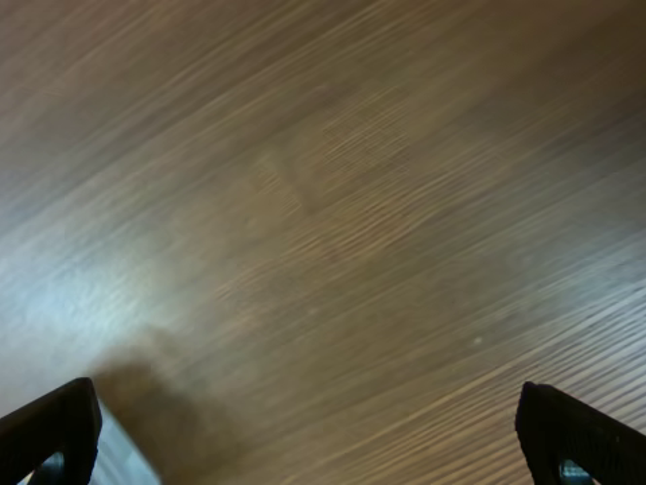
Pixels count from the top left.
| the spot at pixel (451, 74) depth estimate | 0.290 metres |
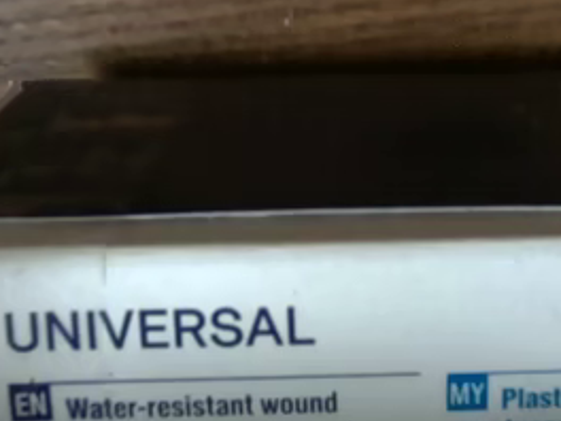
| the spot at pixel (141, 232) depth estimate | 0.055 metres |
